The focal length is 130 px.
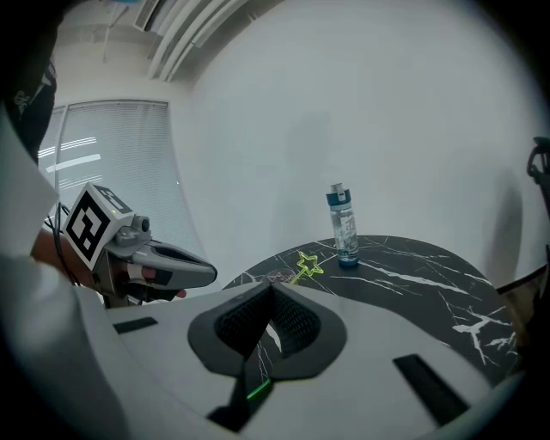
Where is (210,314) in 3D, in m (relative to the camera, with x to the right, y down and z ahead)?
(-0.031, 0.047, 0.051)

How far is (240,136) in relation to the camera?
0.783 m

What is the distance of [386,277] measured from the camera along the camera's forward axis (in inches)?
10.60

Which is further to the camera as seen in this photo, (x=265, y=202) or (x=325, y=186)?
(x=265, y=202)

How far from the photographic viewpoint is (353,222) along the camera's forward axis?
0.351 metres

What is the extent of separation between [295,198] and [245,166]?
1.309 feet

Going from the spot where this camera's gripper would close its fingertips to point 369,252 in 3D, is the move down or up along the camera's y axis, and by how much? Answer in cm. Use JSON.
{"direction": "down", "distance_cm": 6.9}

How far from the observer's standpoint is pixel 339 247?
1.275ft

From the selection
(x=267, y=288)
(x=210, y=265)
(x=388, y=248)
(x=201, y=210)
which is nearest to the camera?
(x=267, y=288)

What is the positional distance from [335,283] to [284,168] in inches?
25.11

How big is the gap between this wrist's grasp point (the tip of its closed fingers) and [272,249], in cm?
81.3

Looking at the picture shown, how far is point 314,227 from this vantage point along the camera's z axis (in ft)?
2.463

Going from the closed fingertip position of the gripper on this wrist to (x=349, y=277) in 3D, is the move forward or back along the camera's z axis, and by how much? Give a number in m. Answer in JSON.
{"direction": "forward", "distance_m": 0.224}

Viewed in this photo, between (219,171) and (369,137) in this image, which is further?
(219,171)

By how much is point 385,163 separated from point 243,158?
0.824 meters

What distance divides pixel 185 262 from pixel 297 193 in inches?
26.92

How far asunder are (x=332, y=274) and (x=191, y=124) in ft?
5.006

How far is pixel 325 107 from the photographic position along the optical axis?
0.536 metres

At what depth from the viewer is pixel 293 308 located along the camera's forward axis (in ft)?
0.242

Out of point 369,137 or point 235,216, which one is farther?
point 235,216

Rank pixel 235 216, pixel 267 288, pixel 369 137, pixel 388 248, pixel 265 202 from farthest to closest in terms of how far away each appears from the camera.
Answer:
pixel 235 216 > pixel 265 202 > pixel 369 137 > pixel 388 248 > pixel 267 288

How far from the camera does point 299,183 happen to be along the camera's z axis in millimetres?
720

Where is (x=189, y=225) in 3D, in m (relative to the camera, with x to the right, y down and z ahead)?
(-0.796, 0.064, 1.090)

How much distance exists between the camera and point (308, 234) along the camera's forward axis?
0.774 metres

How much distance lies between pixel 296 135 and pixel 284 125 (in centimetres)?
9.4

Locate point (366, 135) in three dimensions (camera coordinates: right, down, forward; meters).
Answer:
(0.451, -0.408, 0.488)

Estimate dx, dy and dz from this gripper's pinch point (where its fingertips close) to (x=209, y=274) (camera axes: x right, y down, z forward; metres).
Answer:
(-0.075, 0.018, 0.040)
